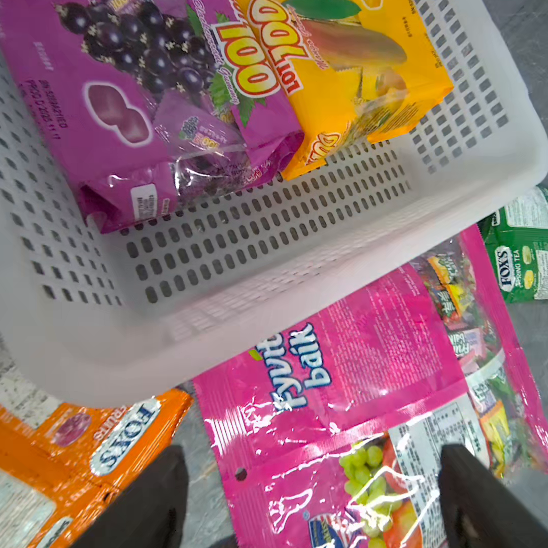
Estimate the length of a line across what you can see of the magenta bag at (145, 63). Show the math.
Real size: about 13.6 cm
Edges: (34, 117), (242, 18)
Apparent size = sqrt((242 - 34)^2 + (117 - 18)^2) = 230 px
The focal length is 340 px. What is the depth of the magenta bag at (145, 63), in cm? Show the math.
Depth = focal length * real size / apparent size = 340 * 13.6 / 230 = 20.1 cm
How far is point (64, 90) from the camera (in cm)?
17.8
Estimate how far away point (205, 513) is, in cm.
21.9
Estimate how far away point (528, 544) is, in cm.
6.1
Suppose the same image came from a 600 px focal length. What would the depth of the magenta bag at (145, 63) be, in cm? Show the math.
Depth = focal length * real size / apparent size = 600 * 13.6 / 230 = 35.5 cm
